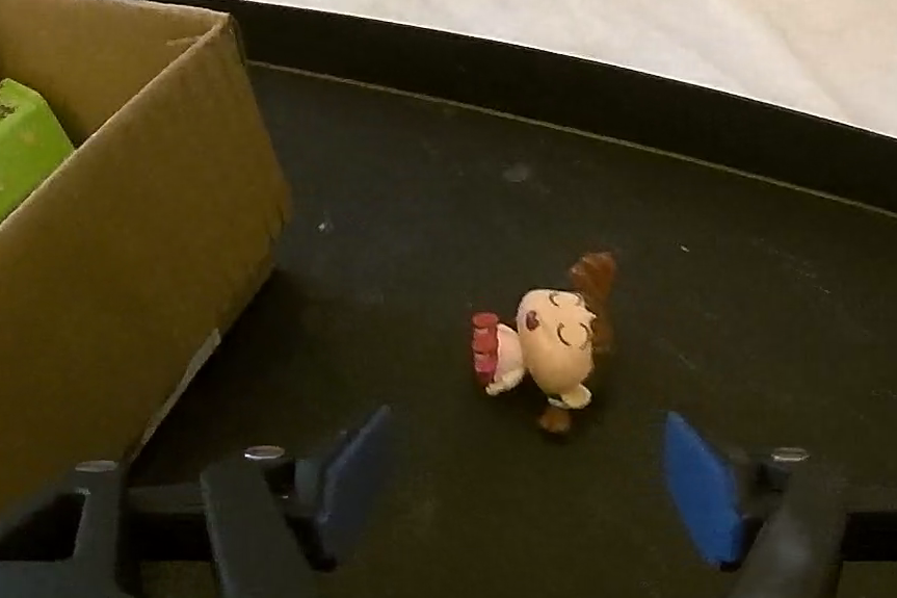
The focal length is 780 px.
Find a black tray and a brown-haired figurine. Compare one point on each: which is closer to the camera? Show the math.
Black tray: at (824, 284), depth ≈ 25.5 cm
Brown-haired figurine: at (558, 336), depth ≈ 20.8 cm
Comparison: 20.8 < 25.5
Closer to the camera: brown-haired figurine
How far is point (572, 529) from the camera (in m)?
0.197
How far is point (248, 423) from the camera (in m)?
0.220
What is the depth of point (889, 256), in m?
0.264
